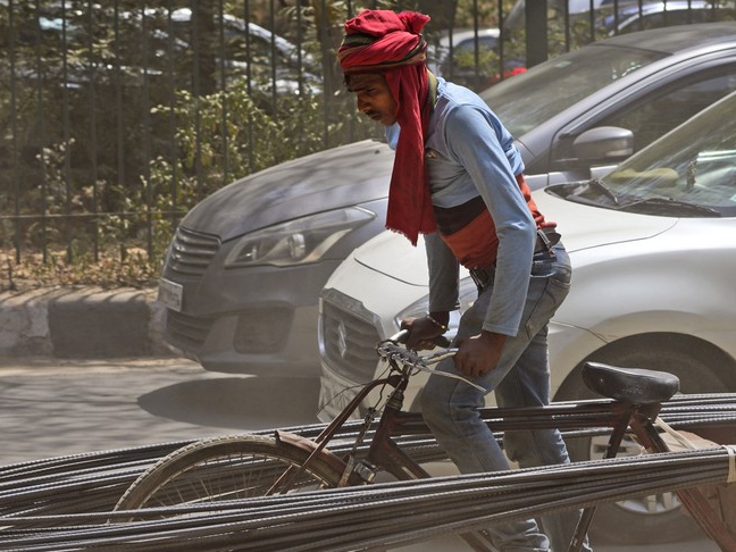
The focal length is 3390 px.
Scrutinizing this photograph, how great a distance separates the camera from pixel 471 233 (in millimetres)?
8340

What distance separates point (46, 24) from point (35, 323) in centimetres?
263

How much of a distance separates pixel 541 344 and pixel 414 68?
3.79 ft

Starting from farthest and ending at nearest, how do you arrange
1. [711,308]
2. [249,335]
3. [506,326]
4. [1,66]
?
[1,66] → [249,335] → [711,308] → [506,326]

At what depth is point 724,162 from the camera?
12249mm

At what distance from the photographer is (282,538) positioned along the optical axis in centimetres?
729

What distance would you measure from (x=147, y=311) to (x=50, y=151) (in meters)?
2.34

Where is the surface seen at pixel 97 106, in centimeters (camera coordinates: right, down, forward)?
(-164, -103, 2057)

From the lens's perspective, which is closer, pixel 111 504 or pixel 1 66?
pixel 111 504

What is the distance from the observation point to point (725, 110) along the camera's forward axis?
42.8 ft

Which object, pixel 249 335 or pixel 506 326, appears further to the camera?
pixel 249 335

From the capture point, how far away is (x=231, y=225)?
51.6 ft

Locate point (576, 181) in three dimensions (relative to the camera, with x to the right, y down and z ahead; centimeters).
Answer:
(90, -41, 1466)

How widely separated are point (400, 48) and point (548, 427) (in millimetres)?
1050

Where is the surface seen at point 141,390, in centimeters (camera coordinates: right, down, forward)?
(-112, 57, 1686)

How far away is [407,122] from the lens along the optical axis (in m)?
7.96

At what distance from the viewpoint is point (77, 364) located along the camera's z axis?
18.2 m

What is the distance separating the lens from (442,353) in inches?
322

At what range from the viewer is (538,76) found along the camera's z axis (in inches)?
665

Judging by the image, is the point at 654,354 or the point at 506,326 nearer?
the point at 506,326

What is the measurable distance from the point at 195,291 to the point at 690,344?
15.0 ft

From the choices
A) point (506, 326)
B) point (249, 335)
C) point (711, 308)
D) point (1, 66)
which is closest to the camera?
point (506, 326)

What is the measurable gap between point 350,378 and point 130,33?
871 centimetres
